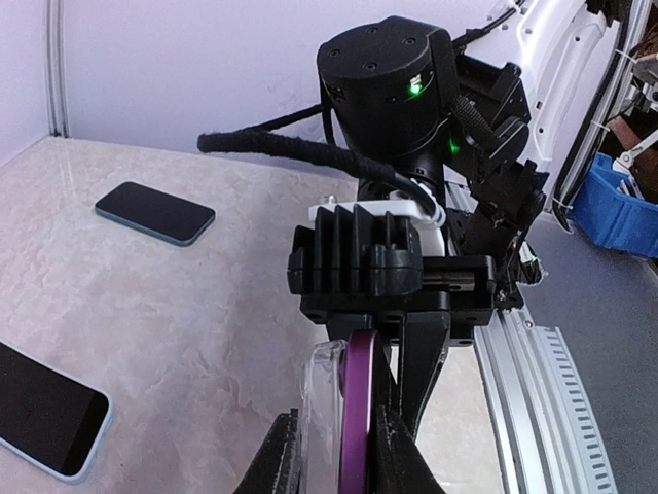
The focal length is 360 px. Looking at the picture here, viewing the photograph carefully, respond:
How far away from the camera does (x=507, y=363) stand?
321 millimetres

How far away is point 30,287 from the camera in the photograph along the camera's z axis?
10.66 inches

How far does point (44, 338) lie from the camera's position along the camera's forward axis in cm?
23.8

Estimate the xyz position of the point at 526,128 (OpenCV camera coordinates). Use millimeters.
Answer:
(133, -81, 212)

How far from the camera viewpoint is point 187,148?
24.19 inches

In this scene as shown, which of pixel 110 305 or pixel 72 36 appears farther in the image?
pixel 72 36

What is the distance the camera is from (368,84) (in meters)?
0.15

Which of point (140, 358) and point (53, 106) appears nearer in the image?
point (140, 358)

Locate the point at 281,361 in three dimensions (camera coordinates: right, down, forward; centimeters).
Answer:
(-4.0, 9.2, 28.3)

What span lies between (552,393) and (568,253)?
32.0 centimetres

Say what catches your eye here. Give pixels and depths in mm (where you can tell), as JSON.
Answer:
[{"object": "dark phone", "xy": [154, 212], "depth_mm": 389}, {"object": "clear case", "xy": [321, 396]}, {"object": "purple phone", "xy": [360, 412], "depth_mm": 88}, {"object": "blue-rimmed phone", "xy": [46, 420], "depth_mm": 178}]

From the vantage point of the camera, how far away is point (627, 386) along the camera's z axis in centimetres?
30.7

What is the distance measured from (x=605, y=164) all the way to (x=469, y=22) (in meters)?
0.56

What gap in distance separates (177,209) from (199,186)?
0.07 m

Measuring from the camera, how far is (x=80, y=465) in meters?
0.17

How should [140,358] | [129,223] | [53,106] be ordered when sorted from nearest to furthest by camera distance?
[140,358] → [129,223] → [53,106]

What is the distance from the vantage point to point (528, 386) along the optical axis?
300 mm

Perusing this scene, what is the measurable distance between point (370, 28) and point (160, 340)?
27.2 cm
